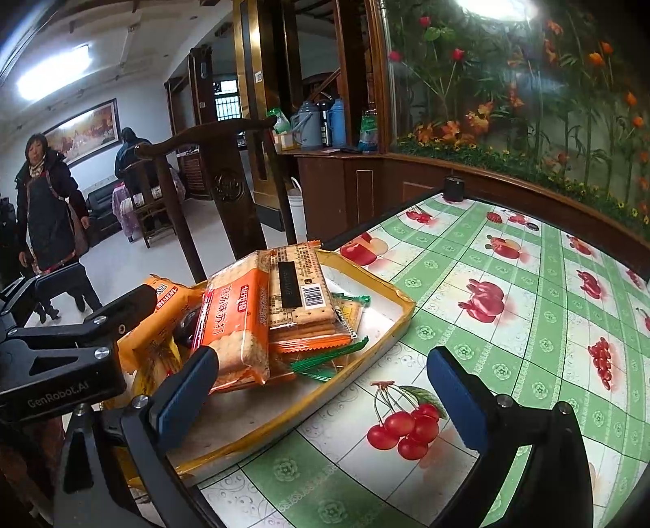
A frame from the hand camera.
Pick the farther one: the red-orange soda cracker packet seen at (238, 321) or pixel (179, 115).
pixel (179, 115)
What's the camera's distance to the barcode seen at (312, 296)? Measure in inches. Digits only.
7.2
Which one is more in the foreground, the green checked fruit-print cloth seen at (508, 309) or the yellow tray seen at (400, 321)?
yellow tray
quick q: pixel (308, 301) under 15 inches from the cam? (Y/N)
Y
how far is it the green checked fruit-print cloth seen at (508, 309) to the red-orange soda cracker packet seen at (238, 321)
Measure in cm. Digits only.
30.3
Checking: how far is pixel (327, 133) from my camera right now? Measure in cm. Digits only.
153.4
